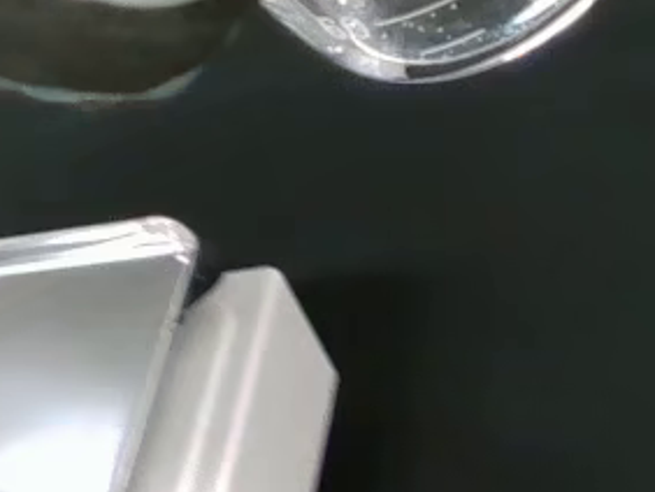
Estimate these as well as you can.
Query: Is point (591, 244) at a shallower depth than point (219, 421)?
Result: no
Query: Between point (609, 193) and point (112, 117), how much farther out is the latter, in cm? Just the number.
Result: 13.3
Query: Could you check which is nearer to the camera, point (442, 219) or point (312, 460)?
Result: point (312, 460)
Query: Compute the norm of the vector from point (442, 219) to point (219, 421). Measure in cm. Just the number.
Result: 14.5
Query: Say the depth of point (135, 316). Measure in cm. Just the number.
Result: 37.9
